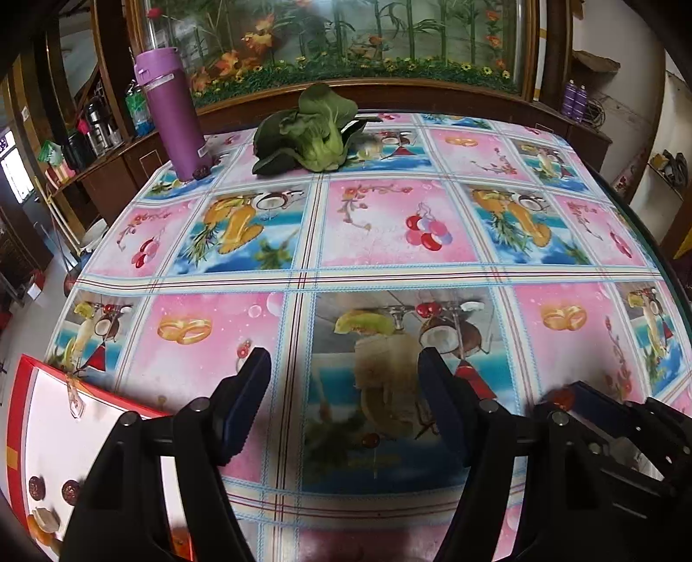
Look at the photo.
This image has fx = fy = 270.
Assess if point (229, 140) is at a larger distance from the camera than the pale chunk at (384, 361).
yep
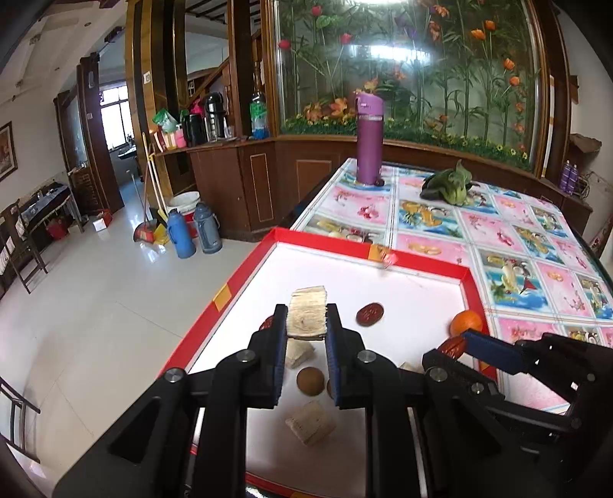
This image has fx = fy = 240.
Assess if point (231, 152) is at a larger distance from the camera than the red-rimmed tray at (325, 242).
yep
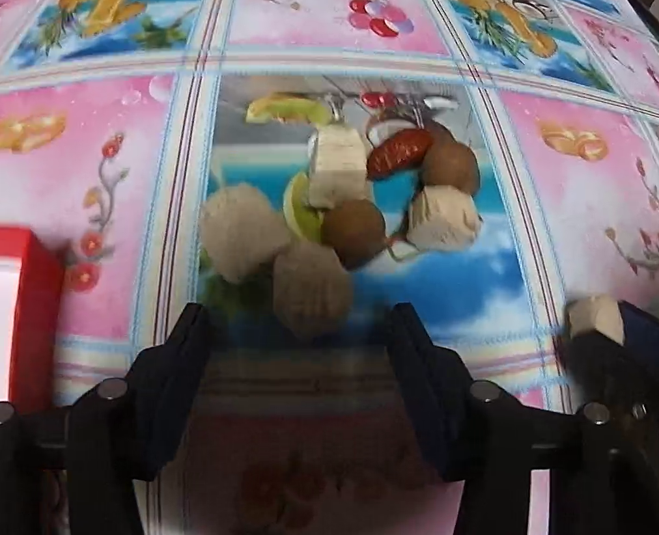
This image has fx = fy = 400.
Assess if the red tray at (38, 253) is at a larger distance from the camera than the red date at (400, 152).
nope
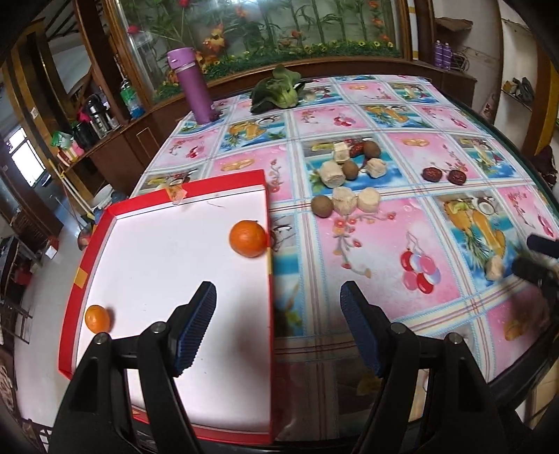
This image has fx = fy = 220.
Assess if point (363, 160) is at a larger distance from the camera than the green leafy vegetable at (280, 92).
nope
